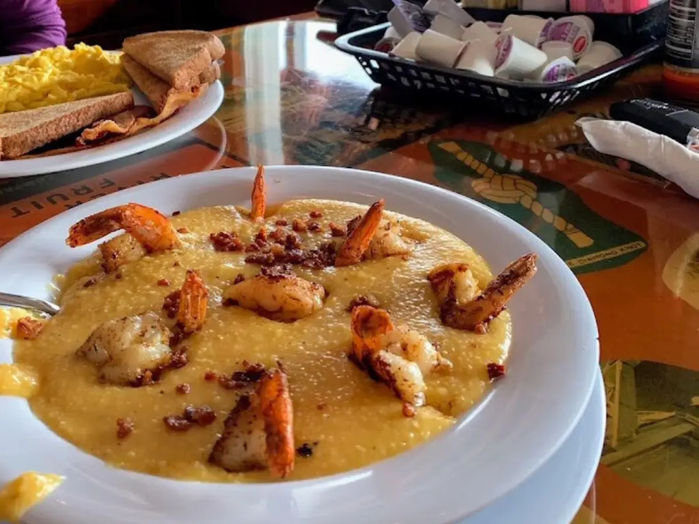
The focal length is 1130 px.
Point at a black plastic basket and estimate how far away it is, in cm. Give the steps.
Location: (495, 86)
Edge pixels: (334, 43), (656, 58)
Span in pixels = sqrt((656 - 334)^2 + (58 - 43)^2) = 322 px
Actual span: about 21.2 cm
Depth = focal length * actual span / span in pixels = 1130 * 21.2 / 322 = 74.4 cm
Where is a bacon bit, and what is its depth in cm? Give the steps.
Location: (190, 418)
Edge pixels: (163, 423), (214, 412)
Span in pixels = sqrt((214 - 163)^2 + (423 - 412)^2) = 52 px
Actual span: about 2.1 cm
Depth = focal length * actual span / span in pixels = 1130 * 2.1 / 52 = 45.6 cm
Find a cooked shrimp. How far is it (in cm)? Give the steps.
Location: (129, 223)
Edge pixels: (71, 225), (174, 229)
Span in pixels = sqrt((174 - 71)^2 + (229 - 225)^2) = 103 px
Actual span: about 4.9 cm
Depth = focal length * actual span / span in pixels = 1130 * 4.9 / 103 = 53.8 cm
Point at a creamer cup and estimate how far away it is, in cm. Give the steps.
Location: (517, 58)
Edge pixels: (497, 52), (542, 64)
Span in pixels = sqrt((542 - 497)^2 + (64 - 52)^2) = 47 px
Actual span: about 3.1 cm
Depth = focal length * actual span / span in pixels = 1130 * 3.1 / 47 = 74.5 cm
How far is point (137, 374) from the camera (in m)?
0.47
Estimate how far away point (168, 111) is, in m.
0.73
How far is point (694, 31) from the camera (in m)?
0.73
